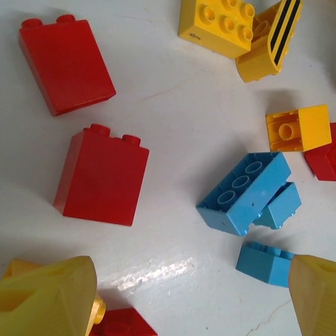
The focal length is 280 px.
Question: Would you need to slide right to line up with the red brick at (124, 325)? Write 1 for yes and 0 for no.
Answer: 0

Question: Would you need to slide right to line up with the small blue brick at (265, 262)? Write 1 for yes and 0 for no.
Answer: 1

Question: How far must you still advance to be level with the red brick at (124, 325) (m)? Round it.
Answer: 0.02 metres.

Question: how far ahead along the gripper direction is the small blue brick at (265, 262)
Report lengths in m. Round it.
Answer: 0.07 metres.

